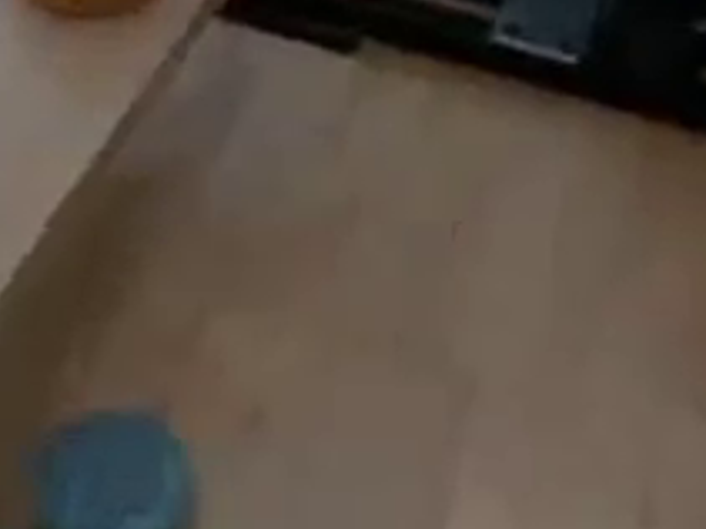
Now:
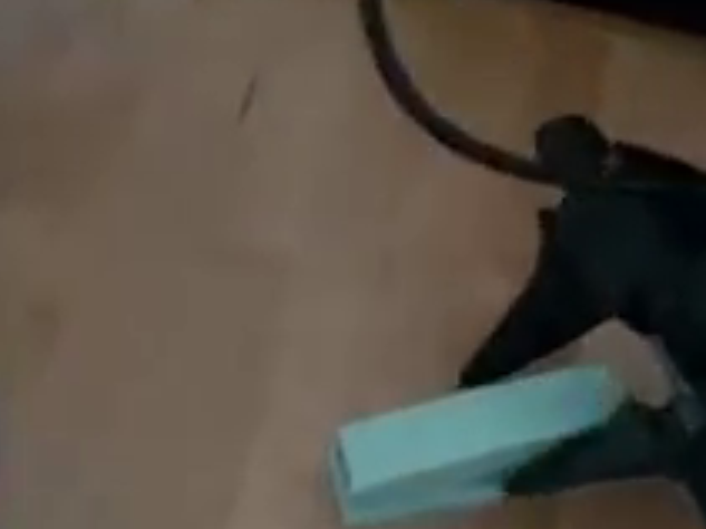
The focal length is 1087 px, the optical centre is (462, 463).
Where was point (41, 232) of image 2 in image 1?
[262, 337]
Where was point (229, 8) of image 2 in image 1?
[453, 143]
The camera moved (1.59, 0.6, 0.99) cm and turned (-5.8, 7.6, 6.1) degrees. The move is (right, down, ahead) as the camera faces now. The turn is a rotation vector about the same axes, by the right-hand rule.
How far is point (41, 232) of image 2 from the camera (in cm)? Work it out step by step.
Match in image 1: (262, 337)
Lens distortion: small
Without the rotation = (262, 337) rotated by (5.8, -7.6, -6.1) degrees = (85, 249)
Disparity in x = 85 - 41 = 44 px
Pixels from centre = 85 - 462 = -377 px
Depth = (focal length · move right - pixels from centre · move ahead) / disparity = (1087 · 1.59 - (-377) · 0.99) / 44 = (1728.33 - (-373.23)) / 44 = 2101.56 / 44 = 47.8 cm
